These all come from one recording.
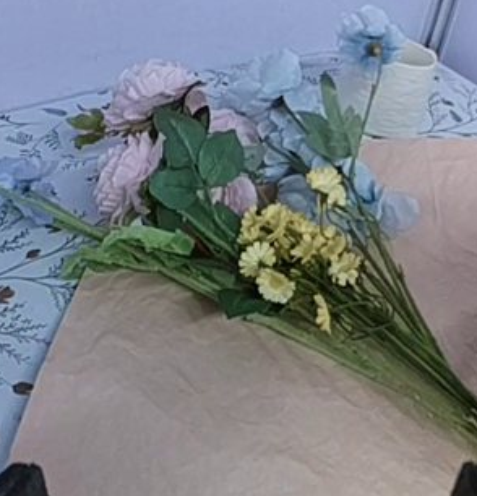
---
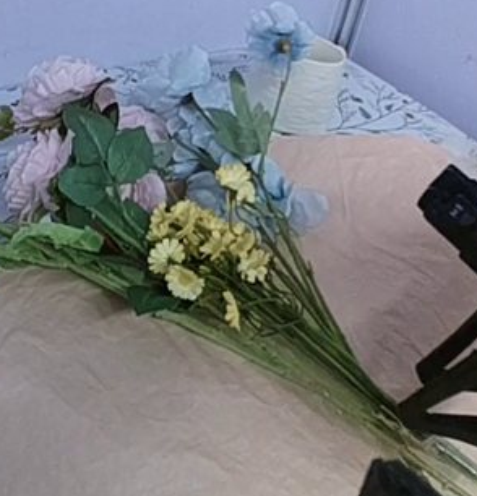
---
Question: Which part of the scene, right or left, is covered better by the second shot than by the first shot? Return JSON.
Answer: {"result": "right"}

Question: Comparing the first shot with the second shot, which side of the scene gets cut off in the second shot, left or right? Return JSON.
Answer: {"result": "left"}

